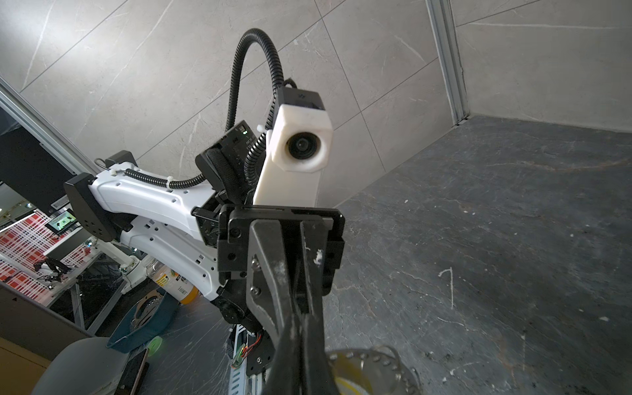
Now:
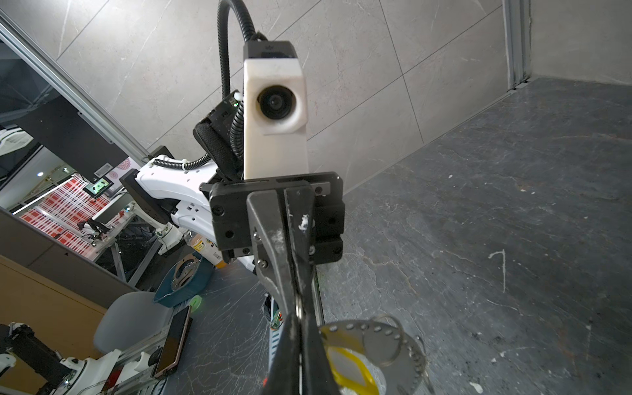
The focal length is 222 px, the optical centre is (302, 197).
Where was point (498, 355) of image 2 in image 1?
[448, 373]
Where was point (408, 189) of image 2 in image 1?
[370, 214]
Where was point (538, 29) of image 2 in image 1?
[468, 77]
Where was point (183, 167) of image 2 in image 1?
moved
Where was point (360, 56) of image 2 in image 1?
[322, 94]
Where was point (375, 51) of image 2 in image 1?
[334, 91]
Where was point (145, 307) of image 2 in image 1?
[96, 354]
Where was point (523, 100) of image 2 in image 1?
[463, 134]
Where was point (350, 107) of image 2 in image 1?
hidden
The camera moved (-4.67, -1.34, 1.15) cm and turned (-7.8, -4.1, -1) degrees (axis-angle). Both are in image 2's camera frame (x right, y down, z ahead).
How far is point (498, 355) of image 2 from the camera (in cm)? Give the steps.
In image 1: (448, 373)
Lens distortion: small, but non-square pixels can throw off triangulation
Depth by eye ≈ 28.3 cm
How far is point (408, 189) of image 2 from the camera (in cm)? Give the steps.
In image 1: (370, 214)
Lens distortion: small
Without the rotation = (370, 214) rotated by (7.8, 4.1, 1) degrees = (388, 185)
Disparity in x = 388 - 408 = -20 px
Pixels from centre = 388 - 302 = 86 px
Depth = (focal length × move right - pixels from centre × move ahead) / disparity = (222 × (-4.67) - 86 × 1.15) / (-20) = (-1036.74 - 98.9) / (-20) = -1135.64 / (-20) = 56.8 cm
